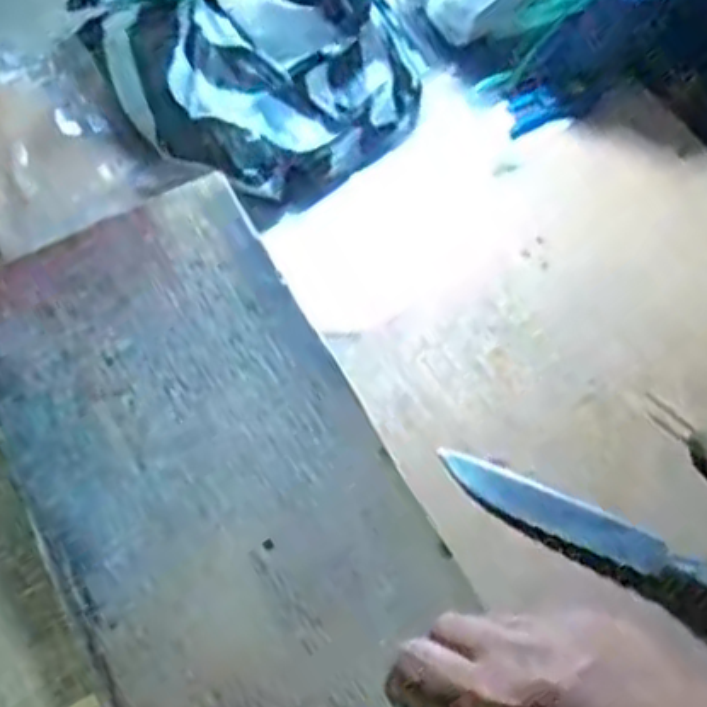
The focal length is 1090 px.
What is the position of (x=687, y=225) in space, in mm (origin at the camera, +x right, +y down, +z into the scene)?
(219, -84, 704)

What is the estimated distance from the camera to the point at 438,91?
768 millimetres

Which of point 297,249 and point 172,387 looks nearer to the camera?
point 172,387

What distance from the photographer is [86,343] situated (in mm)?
600

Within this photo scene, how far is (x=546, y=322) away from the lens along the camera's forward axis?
670mm

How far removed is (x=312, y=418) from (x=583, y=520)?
0.510 feet

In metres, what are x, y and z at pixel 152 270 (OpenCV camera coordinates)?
(-0.115, -0.048, 0.624)

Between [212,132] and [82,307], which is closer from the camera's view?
[82,307]

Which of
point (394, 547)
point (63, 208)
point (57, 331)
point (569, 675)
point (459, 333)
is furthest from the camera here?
point (63, 208)

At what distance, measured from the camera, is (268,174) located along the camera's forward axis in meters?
0.695

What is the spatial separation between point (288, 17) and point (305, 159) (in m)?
0.106

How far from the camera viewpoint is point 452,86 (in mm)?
768

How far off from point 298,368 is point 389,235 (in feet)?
0.515

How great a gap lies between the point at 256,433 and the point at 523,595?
16.2 centimetres

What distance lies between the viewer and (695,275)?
2.241 feet

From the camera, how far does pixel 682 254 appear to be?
27.27 inches

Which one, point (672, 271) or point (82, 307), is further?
point (672, 271)

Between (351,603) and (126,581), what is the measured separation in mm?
110

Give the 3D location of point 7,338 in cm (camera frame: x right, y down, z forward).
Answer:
(-18.9, -0.9, 60.0)

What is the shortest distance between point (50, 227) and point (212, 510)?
0.276 m

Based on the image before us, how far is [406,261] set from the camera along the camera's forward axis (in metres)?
0.699

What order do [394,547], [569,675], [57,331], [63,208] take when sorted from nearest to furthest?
[569,675] < [394,547] < [57,331] < [63,208]

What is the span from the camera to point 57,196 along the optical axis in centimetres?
74.0
